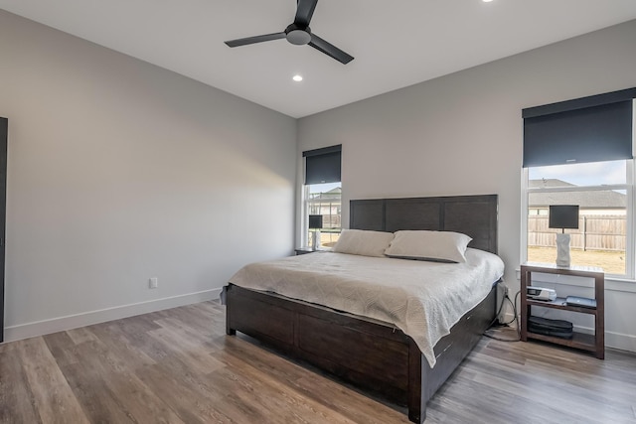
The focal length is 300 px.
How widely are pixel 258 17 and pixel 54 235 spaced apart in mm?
2906

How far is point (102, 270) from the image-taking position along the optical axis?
3.30m

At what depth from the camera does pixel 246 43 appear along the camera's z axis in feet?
8.53

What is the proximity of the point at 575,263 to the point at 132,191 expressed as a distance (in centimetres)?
496

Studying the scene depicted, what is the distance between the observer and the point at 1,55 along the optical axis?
2.73m

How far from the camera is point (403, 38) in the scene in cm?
303

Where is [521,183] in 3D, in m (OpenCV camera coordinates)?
(2.25, -0.32, 3.34)

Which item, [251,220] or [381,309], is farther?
[251,220]

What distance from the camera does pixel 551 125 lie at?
10.5ft

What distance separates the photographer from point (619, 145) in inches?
113

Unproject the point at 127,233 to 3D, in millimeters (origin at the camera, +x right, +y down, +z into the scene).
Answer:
(-2205, 253, 3496)

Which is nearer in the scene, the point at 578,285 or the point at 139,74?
the point at 578,285

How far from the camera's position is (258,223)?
16.2 feet

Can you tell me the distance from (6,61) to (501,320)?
5.57 meters

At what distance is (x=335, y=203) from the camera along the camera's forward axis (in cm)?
517

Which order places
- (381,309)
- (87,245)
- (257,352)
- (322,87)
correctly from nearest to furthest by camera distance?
(381,309)
(257,352)
(87,245)
(322,87)

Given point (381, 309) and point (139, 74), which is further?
point (139, 74)

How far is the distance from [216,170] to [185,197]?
0.60 m

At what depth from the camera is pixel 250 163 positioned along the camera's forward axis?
15.8ft

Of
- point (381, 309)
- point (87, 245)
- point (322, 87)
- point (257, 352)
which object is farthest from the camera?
point (322, 87)

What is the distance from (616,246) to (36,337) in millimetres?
5615

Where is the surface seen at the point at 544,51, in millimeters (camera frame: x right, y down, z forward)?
(2385, -1698, 3184)

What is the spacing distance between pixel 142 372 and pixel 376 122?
406cm
